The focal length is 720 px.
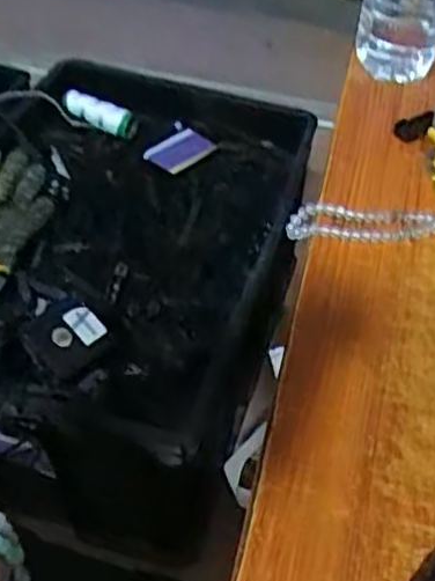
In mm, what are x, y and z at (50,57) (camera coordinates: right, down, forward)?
(-370, -521, 1669)

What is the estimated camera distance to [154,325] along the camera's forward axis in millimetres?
844

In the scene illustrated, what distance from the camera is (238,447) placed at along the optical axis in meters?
0.727

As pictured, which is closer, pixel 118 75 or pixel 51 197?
pixel 51 197

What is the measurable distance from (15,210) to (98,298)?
185 millimetres

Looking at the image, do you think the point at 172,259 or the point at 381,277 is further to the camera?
the point at 172,259

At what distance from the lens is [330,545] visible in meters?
0.337

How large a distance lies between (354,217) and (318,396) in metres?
0.152

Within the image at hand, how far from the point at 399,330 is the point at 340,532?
0.139 meters

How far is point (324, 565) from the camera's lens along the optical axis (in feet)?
1.083

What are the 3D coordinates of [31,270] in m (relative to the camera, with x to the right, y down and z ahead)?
(-0.221, -0.024, 0.899)

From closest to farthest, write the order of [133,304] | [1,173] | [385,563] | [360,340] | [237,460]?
[385,563] < [360,340] < [237,460] < [133,304] < [1,173]

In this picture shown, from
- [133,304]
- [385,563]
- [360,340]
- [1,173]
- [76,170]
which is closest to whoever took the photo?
[385,563]

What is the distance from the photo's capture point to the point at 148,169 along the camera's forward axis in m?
1.075

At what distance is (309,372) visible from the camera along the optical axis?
40.5 cm

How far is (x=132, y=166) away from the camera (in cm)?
107.9

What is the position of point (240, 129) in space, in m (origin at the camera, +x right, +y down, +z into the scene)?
(0.035, -0.244, 1.098)

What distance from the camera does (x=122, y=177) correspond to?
3.497 feet

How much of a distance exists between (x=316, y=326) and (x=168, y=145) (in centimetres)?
72.4

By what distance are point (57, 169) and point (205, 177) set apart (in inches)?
8.19

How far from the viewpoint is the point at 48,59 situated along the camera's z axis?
5.468ft

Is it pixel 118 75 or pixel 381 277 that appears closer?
pixel 381 277
